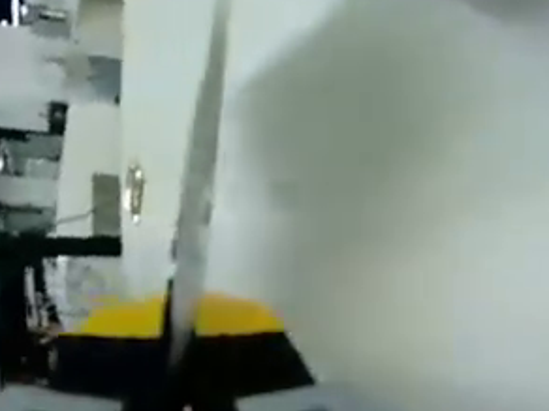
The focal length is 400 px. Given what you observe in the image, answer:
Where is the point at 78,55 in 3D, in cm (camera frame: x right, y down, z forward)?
(-194.9, -148.0, 337.1)

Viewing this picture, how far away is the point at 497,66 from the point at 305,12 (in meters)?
0.087

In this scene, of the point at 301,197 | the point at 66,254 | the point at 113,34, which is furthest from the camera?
the point at 113,34

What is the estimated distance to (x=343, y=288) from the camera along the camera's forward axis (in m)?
0.130

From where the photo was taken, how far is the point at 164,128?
0.307 m

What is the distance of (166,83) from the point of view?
0.304 meters

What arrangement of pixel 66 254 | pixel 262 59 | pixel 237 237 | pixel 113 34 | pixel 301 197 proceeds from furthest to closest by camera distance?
pixel 113 34 > pixel 66 254 > pixel 237 237 > pixel 262 59 > pixel 301 197

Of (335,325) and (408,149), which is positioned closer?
(408,149)

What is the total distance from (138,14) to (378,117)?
42.1cm

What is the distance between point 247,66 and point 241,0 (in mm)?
38

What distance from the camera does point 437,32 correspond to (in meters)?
0.092

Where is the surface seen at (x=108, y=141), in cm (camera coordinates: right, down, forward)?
(-80.9, -30.0, 178.3)

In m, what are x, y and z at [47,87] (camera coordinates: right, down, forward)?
(-2.362, -1.193, 3.495)

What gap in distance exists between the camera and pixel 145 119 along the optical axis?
0.369 metres

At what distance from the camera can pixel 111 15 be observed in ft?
9.775

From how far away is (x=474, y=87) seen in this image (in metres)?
0.085

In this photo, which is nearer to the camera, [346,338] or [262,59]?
[346,338]

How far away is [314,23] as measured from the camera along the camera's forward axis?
137 millimetres

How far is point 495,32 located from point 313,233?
91mm

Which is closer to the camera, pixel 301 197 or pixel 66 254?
pixel 301 197

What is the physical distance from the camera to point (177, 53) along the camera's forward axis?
0.281 m

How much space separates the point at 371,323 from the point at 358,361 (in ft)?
0.049

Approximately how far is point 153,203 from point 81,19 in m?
3.370
